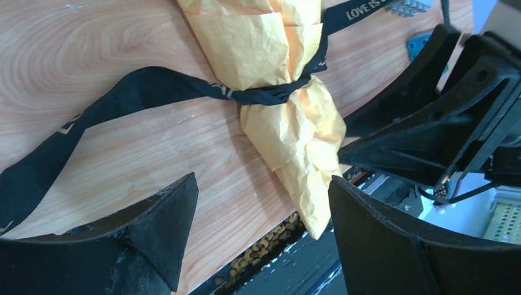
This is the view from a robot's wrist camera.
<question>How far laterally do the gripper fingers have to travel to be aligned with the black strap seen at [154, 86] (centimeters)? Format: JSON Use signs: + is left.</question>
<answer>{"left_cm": 7.1}</answer>
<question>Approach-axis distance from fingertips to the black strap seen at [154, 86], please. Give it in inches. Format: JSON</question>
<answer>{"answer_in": 2.3}</answer>
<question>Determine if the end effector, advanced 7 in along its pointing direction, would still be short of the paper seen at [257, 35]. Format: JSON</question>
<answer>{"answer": false}</answer>
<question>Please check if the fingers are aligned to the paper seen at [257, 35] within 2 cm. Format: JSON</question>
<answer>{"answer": false}</answer>
